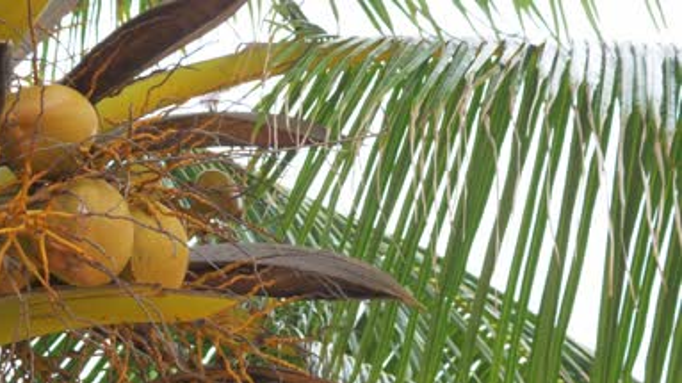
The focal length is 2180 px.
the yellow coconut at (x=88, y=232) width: 0.16 metres
